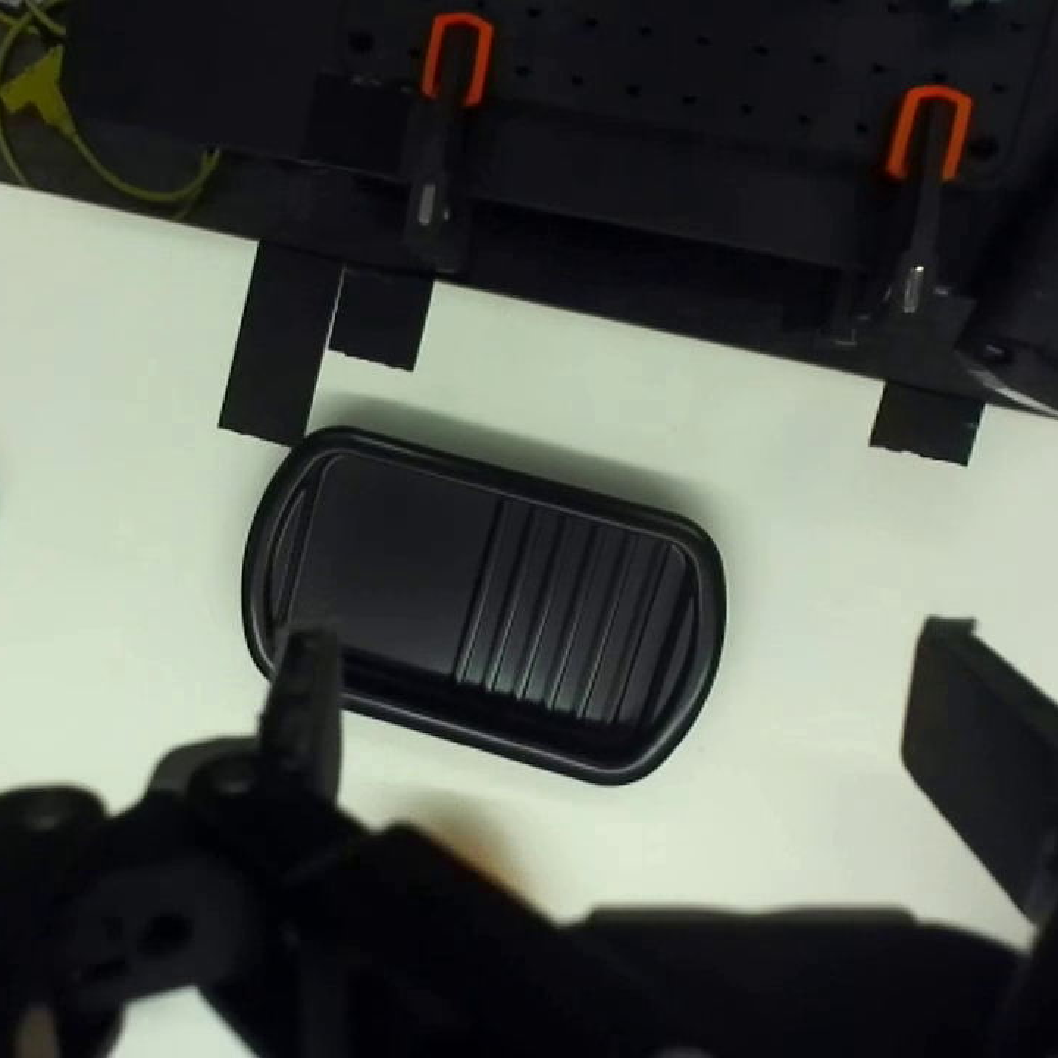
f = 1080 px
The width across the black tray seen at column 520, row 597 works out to 15.1 cm.
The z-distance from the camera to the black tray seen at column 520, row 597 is 59.6 cm.
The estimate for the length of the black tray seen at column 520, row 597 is 26.0 cm.
